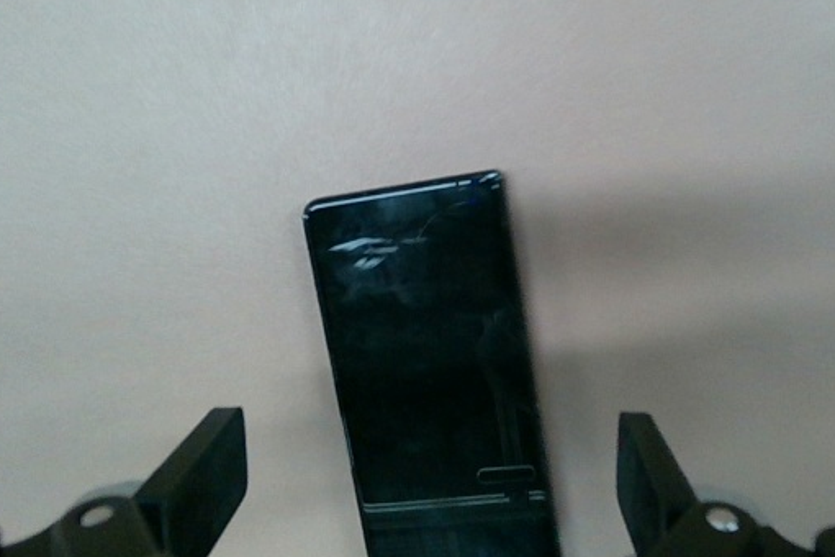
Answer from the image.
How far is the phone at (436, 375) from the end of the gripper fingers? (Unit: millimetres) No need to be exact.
71

